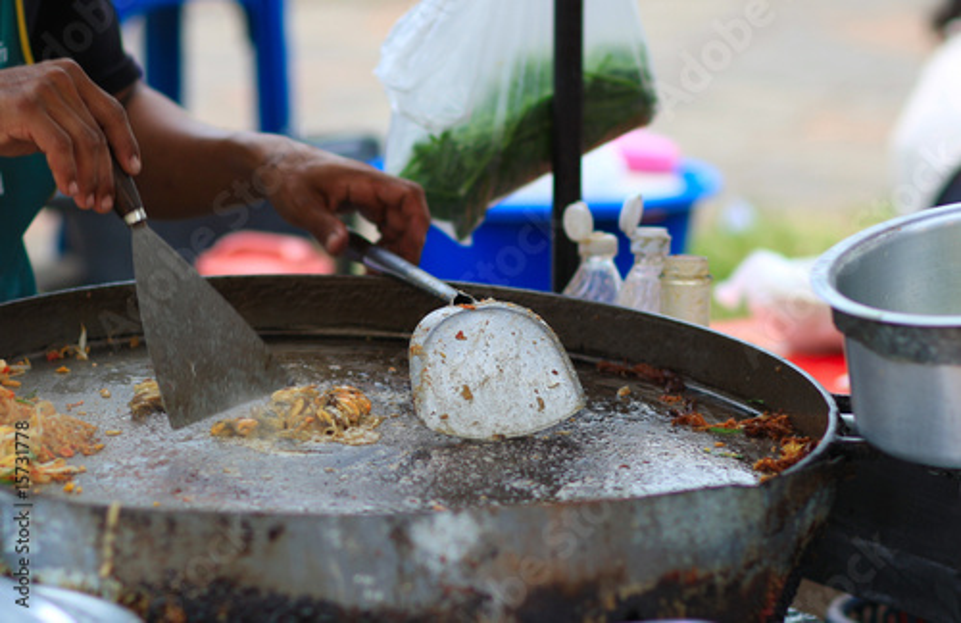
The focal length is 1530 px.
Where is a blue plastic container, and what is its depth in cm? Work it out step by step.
Pixel: (529, 233)
Opposite edges: (425, 268), (717, 187)
Size in pixels = √((717 − 425)² + (268 − 187)²) = 303 px
Physical size ≈ 41.1 cm
Depth = focal length × physical size / size in pixels = 1530 × 41.1 / 303 = 207.5 cm
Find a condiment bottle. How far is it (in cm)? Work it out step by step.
Pixel: (644, 260)
Opposite edges: (639, 195), (644, 310)
Size in pixels = √((644 − 639)² + (310 − 195)²) = 115 px
Physical size ≈ 11.5 cm
Depth = focal length × physical size / size in pixels = 1530 × 11.5 / 115 = 153.0 cm
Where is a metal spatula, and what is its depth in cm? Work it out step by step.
Pixel: (191, 327)
Opposite edges: (114, 164), (233, 406)
Size in pixels = √((233 − 114)² + (406 − 164)²) = 270 px
Physical size ≈ 23.8 cm
Depth = focal length × physical size / size in pixels = 1530 × 23.8 / 270 = 134.9 cm
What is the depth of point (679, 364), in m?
1.433
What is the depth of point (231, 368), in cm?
136.4
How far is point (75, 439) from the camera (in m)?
1.265
